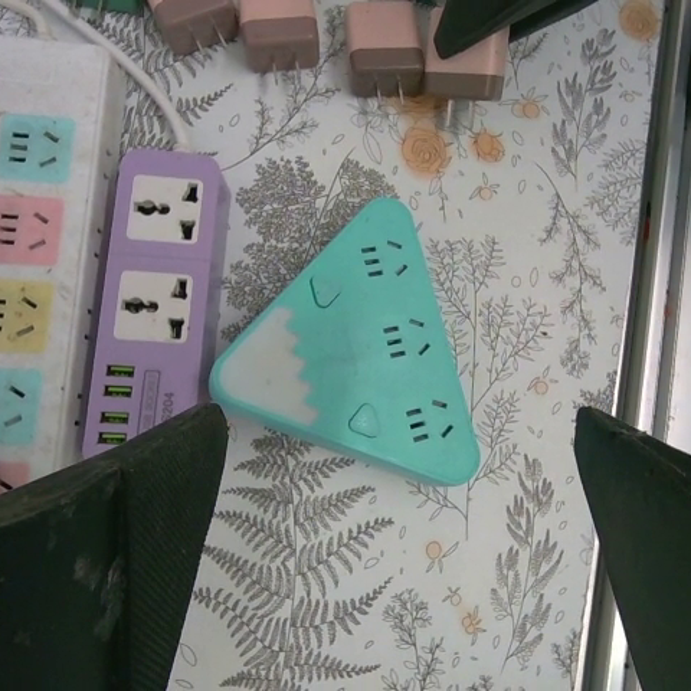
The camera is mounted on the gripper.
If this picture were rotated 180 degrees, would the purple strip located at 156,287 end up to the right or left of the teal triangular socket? Right
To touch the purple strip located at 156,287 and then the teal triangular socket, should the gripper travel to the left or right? Right
